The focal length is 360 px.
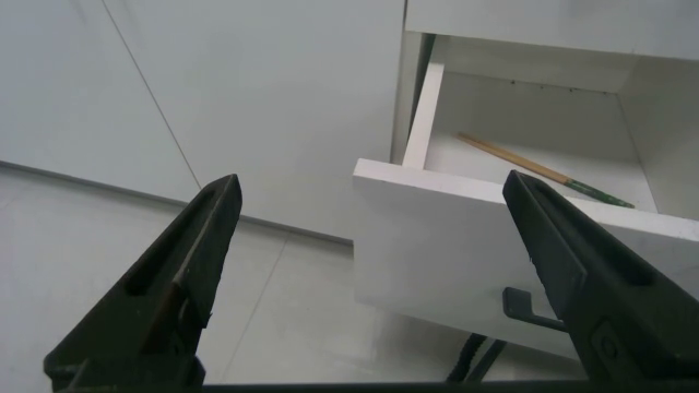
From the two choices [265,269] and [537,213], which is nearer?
[537,213]

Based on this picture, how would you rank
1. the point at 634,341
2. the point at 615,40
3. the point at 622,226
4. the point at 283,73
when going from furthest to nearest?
the point at 283,73
the point at 615,40
the point at 622,226
the point at 634,341

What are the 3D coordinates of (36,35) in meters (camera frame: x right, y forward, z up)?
(-0.417, 0.481, 0.226)

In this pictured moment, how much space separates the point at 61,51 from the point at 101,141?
0.176 m

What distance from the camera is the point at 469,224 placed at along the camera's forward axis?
0.780 ft

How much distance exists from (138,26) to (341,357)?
545mm

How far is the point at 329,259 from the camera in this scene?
0.688 metres

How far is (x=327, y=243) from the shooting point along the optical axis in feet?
2.306

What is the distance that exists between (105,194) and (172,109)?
0.431m

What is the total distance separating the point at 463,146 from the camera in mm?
479

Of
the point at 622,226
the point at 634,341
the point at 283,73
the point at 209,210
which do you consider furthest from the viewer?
the point at 283,73

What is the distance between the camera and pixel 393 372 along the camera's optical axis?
1.834 ft

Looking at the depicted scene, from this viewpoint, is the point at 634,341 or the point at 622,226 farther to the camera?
the point at 622,226

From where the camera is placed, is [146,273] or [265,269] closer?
[146,273]

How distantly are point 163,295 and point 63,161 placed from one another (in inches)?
33.21

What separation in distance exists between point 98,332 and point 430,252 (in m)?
0.236

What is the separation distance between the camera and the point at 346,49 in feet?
1.218

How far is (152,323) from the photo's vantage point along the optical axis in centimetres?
6.9

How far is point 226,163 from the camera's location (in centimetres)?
57.4

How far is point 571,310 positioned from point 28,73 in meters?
0.745

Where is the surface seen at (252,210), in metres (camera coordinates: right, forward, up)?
(-0.169, 0.660, -0.017)

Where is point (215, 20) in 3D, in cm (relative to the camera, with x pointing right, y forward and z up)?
(-14.0, 38.7, 19.9)

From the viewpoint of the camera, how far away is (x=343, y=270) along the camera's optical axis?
675mm
